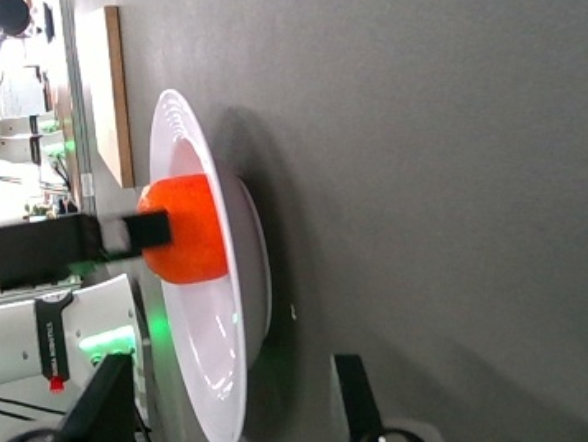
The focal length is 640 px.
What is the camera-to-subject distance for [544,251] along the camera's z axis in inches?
6.41

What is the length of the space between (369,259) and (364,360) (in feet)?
0.146

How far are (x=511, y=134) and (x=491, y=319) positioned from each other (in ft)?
0.177

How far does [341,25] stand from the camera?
9.43 inches

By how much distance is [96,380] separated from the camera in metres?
0.144

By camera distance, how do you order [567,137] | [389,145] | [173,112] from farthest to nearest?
[173,112] > [389,145] > [567,137]

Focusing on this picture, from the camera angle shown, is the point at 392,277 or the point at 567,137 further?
the point at 392,277

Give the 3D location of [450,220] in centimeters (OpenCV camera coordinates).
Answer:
(4.7, -0.1, 19.6)

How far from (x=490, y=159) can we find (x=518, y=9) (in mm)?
40

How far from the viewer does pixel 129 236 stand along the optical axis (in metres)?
0.354

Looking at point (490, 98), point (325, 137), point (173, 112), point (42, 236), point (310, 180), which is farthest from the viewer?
point (173, 112)

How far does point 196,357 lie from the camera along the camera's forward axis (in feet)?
1.459

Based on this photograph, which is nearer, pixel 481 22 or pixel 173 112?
pixel 481 22

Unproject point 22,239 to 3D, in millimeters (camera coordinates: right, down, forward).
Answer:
(-142, 10, 328)

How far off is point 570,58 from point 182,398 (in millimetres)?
616

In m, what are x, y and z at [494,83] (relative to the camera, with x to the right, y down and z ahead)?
(0.053, -0.037, 0.169)

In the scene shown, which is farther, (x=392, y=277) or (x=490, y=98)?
(x=392, y=277)

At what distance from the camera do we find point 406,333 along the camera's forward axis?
232 millimetres

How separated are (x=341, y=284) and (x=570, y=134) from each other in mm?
140

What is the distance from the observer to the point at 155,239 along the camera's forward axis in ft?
1.177

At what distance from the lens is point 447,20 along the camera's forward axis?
0.182 meters

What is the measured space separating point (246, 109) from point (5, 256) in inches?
5.92

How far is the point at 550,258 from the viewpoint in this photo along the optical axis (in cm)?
16.1
